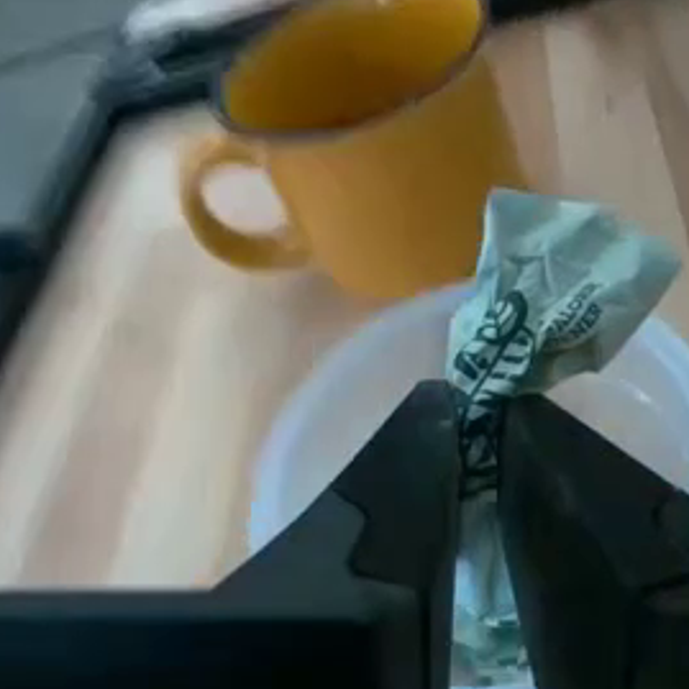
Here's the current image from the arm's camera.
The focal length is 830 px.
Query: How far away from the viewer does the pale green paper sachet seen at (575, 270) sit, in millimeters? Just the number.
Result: 108
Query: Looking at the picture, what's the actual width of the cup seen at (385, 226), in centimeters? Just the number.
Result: 13.0
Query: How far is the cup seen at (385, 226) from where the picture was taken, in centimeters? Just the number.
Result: 30.7
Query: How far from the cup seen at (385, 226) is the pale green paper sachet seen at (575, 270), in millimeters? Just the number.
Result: 202
